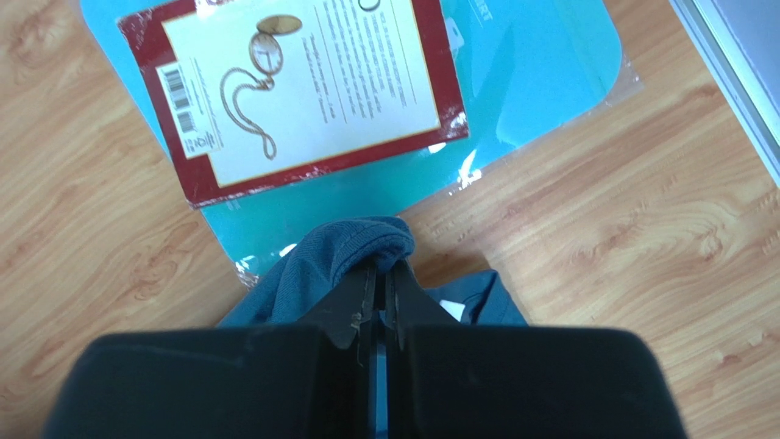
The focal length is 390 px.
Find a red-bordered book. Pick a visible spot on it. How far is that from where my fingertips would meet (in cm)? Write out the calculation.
Where the fingertips would meet: at (383, 263), depth ~ 14.9 cm
Red-bordered book: at (304, 89), depth ~ 25.2 cm
Ahead = object depth - fingertip depth = 25.2 - 14.9 = 10.3 cm
Right of the fingertips ~ -5.1 cm
Down from the fingertips ~ -10.0 cm
Distance = sqrt(ahead**2 + right**2 + down**2) = sqrt(10.3**2 + (-5.1)**2 + (-10.0)**2) = 15.2 cm
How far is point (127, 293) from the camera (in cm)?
30.6
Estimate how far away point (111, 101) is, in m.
0.283
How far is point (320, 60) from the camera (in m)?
0.247
